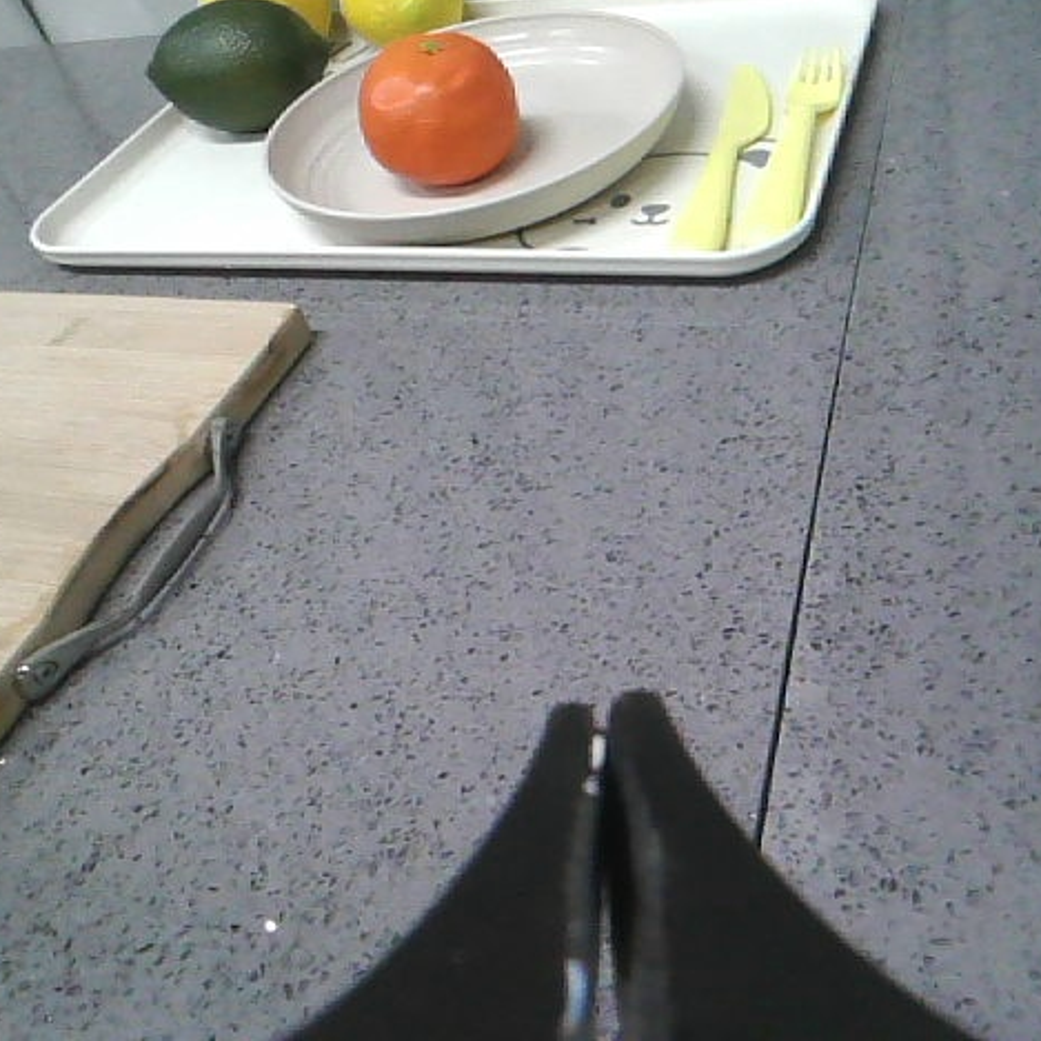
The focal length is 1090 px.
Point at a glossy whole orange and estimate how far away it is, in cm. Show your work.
Pixel: (440, 120)
Opposite edges: (360, 108), (518, 108)
Apparent size = 518 - 360 = 158 px
Physical size ~ 6.8 cm
Distance = focal length * physical size / apparent size = 1090 * 6.8 / 158 = 46.9 cm
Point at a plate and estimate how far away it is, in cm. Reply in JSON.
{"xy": [598, 76], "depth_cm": 57.1}
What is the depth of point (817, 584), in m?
0.306
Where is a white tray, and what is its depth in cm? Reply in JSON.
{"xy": [178, 198], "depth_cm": 55.4}
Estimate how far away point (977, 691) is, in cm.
27.4
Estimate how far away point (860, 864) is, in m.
0.247
